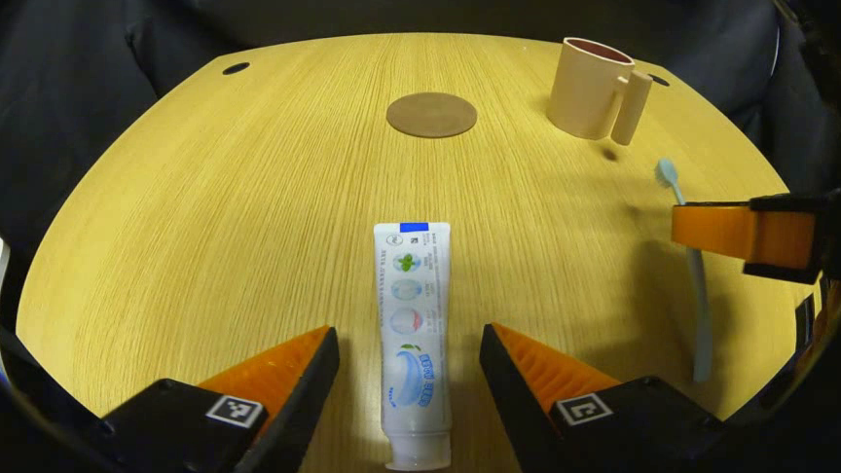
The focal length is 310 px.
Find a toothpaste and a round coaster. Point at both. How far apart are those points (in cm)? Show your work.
Toothpaste: at (422, 408), depth ~ 11.0 cm
Round coaster: at (431, 116), depth ~ 28.2 cm
Difference across the image ~ 20.1 cm
Depth difference = 28.2 - 11.0 = 17.2 cm
Total distance = sqrt(difference across the image**2 + depth difference**2) = sqrt(20.1**2 + 17.2**2) = 26.5 cm
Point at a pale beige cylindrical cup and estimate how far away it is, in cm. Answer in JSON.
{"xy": [583, 106], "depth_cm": 23.9}
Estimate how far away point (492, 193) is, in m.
0.217
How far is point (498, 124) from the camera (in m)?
0.277
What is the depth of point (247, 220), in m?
0.204
